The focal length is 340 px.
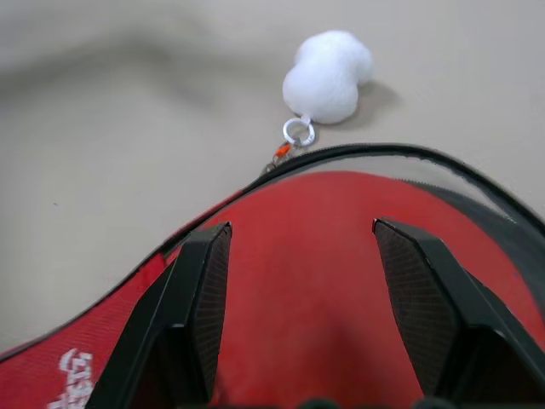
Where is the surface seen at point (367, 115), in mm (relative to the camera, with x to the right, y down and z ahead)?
(72, -62, 241)

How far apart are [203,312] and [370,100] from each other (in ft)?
0.739

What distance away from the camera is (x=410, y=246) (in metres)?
0.079

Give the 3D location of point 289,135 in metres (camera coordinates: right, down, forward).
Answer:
(0.015, -0.045, 0.227)

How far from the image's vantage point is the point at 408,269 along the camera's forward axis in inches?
3.18

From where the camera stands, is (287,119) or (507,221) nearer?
(507,221)

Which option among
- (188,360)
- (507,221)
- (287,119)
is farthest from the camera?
(287,119)

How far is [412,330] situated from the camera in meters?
0.078

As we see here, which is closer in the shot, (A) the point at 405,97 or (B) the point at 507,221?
(B) the point at 507,221

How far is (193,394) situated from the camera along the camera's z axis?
0.219 ft

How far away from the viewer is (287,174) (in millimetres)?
203

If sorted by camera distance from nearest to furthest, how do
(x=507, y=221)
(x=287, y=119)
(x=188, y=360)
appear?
1. (x=188, y=360)
2. (x=507, y=221)
3. (x=287, y=119)

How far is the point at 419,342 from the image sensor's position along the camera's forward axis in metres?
0.074

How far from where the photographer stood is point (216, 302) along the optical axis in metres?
0.080

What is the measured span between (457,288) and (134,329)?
0.062 metres

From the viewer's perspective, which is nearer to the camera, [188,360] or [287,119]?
[188,360]

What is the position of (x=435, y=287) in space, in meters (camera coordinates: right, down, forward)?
(0.034, 0.017, 0.067)

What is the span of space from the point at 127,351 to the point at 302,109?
0.653ft

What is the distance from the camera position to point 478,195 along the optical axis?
19.0 centimetres

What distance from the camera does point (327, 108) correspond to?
223 millimetres
